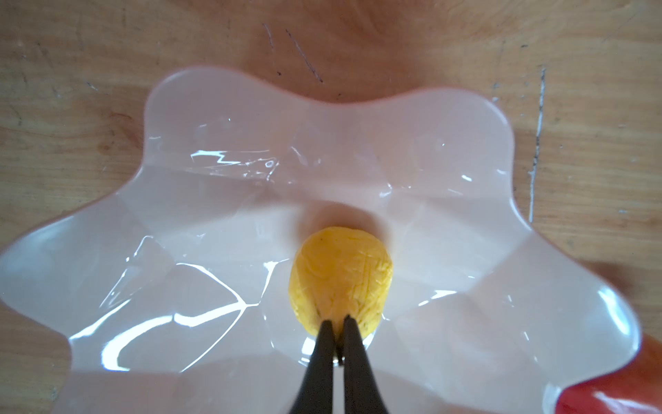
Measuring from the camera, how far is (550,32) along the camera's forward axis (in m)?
0.13

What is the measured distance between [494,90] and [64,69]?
258 mm

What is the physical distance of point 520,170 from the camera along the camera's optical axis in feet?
0.47

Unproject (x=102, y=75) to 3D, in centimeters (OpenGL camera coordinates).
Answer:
(-14.2, 7.2, -14.1)

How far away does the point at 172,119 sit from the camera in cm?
8.3

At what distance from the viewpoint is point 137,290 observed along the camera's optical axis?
117mm

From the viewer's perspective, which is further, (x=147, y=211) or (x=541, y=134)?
(x=541, y=134)

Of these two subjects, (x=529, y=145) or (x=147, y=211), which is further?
(x=529, y=145)

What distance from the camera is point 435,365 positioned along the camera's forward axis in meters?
0.14

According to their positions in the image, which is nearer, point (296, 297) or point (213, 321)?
point (296, 297)

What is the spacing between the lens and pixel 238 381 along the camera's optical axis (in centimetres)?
14.8

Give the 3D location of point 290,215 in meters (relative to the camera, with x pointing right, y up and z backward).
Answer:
(-0.025, -0.008, -0.131)

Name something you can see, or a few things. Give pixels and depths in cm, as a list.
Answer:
- small yellow lemon [340,275]: 10.2 cm
- pale pink fruit bowl [214,215]: 11.8 cm

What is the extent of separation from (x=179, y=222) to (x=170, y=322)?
0.06 metres

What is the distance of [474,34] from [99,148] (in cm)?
23.7

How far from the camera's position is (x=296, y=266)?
0.11 m

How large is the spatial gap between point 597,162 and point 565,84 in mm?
49

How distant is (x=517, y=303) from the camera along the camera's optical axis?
11.2 cm
